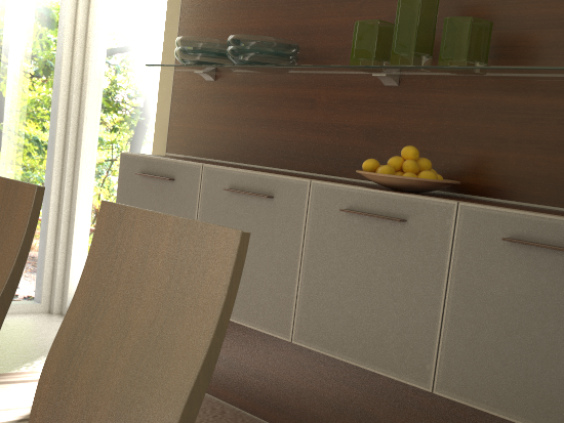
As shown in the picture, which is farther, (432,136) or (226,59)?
(226,59)

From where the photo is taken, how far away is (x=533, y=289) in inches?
96.8

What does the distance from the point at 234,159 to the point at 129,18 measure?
1.41 metres

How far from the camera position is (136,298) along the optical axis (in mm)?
1375

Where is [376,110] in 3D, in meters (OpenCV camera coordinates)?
(0.34, -0.37, 3.36)

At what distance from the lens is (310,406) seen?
3554 millimetres

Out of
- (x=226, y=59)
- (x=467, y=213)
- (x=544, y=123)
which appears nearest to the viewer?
(x=467, y=213)

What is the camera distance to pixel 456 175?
3.08 metres

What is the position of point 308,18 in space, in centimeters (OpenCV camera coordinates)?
(10, -76, 365)

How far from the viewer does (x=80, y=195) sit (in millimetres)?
5260

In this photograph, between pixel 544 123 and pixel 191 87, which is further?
pixel 191 87

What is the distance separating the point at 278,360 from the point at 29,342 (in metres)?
1.55

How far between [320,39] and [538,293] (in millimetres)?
1544

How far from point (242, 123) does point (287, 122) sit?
11.4 inches

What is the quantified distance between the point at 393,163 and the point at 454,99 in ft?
1.13

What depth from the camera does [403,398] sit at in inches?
126

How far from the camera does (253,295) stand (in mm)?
3302

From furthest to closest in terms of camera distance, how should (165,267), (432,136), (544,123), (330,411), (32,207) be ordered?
(330,411) → (432,136) → (544,123) → (32,207) → (165,267)

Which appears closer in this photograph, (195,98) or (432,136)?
(432,136)

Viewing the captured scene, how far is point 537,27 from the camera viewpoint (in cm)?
288

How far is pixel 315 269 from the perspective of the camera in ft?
10.1

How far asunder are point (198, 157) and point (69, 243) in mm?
1507

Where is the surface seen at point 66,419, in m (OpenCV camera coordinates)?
(-0.33, 0.32, 1.38)
